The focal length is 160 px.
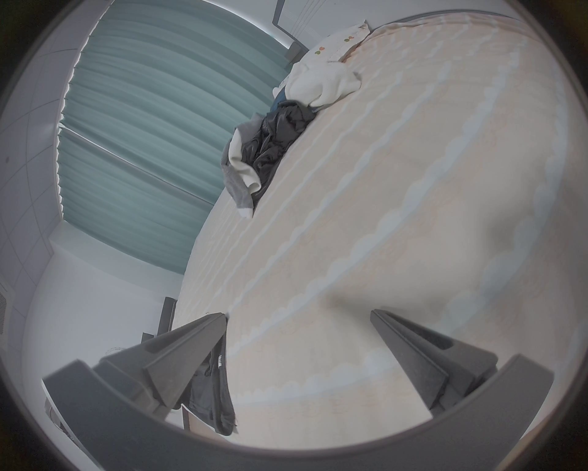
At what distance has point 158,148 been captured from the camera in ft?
3.779

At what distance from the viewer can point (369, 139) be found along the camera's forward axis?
0.160 meters

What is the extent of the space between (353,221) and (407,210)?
4.8 centimetres

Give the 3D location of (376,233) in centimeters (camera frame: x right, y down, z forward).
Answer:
(6.6, -0.2, 11.8)

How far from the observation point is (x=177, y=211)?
1670mm

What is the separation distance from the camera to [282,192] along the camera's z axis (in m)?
0.283

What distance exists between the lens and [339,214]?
0.513 feet

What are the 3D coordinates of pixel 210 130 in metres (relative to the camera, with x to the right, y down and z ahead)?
(-0.782, -0.986, 1.209)

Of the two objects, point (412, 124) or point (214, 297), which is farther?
point (214, 297)

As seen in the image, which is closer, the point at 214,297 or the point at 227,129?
the point at 214,297

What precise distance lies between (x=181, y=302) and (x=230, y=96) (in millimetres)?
1689

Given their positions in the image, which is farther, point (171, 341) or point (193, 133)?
point (193, 133)

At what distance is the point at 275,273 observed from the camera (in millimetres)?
203

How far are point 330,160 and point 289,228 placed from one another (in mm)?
112

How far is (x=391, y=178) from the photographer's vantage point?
12.2 centimetres

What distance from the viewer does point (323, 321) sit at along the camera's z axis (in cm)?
12.2

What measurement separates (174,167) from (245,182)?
5.305ft

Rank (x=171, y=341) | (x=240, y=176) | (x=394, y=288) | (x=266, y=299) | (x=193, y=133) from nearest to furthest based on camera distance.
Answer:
1. (x=171, y=341)
2. (x=394, y=288)
3. (x=266, y=299)
4. (x=240, y=176)
5. (x=193, y=133)

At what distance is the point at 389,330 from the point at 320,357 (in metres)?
0.070

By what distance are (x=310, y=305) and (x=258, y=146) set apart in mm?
371

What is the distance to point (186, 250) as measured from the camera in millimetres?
2120

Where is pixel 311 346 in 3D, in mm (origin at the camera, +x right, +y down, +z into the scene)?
(15, 94, 118)

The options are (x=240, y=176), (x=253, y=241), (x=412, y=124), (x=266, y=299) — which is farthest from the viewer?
(x=240, y=176)
